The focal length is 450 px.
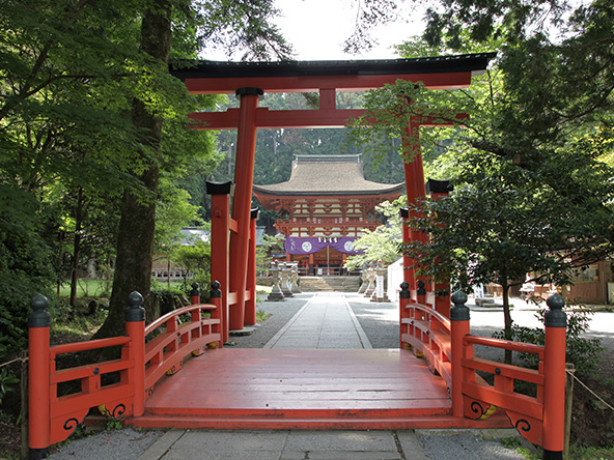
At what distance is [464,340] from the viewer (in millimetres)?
3427

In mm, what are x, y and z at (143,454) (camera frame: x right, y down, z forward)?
(-1054, 1454, 2979)

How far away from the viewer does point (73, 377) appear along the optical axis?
3108 millimetres

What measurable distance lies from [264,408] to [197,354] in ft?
7.38

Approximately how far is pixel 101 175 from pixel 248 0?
395 cm

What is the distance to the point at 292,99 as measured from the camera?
1731 inches

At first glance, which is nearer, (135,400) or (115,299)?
(135,400)

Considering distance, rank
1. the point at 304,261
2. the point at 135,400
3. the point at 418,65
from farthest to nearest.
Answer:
1. the point at 304,261
2. the point at 418,65
3. the point at 135,400

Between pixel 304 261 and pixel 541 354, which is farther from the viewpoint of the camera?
pixel 304 261

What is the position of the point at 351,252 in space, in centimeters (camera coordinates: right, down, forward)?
(274, 138, 2782)

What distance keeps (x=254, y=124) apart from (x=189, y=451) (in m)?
6.66

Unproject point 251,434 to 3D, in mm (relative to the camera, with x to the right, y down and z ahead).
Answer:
(-397, 1478, 3281)

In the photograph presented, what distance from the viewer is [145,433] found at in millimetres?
3348

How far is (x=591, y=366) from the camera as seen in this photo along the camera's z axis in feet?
14.3

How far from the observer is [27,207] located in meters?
3.19

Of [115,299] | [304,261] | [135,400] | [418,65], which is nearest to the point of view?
[135,400]

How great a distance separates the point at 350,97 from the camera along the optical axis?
43.8 m

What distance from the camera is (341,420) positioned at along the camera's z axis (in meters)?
3.36

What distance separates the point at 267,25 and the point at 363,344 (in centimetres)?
519

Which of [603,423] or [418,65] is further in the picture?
[418,65]

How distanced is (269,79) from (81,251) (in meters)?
4.84

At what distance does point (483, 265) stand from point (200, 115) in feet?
21.4

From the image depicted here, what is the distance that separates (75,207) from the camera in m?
8.36
